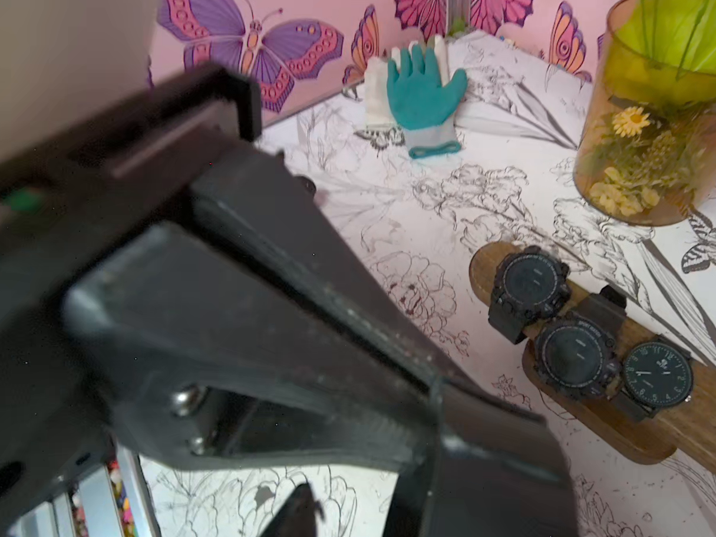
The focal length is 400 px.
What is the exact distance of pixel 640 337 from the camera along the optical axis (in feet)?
0.795

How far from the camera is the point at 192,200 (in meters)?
0.081

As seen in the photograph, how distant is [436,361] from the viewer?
0.081 metres

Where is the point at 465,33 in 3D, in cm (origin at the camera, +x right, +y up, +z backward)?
(20.3, 40.6, -72.5)

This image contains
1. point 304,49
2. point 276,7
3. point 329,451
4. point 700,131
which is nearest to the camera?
point 329,451

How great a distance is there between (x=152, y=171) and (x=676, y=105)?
0.400 m

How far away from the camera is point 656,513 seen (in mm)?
252

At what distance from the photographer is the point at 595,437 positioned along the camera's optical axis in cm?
28.9

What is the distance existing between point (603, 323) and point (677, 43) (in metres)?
0.240

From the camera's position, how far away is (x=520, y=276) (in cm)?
27.7

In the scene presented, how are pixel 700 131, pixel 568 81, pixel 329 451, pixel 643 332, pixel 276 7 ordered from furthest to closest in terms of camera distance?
1. pixel 276 7
2. pixel 568 81
3. pixel 700 131
4. pixel 643 332
5. pixel 329 451

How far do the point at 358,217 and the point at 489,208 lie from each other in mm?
156

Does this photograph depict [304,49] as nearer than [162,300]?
No

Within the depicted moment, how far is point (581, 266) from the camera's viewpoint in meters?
0.383

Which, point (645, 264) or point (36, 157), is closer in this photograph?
point (36, 157)

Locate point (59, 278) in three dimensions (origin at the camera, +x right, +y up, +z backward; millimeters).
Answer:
(-41, -1, -63)

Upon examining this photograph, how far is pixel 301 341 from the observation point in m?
0.072

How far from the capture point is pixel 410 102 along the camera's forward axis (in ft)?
1.882

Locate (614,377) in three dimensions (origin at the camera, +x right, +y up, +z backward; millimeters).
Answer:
(169, -67, -237)

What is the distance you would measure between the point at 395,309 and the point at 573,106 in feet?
1.958

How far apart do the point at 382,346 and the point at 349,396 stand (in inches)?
0.51

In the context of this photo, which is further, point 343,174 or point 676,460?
point 343,174

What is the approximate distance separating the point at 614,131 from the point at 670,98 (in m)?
0.057
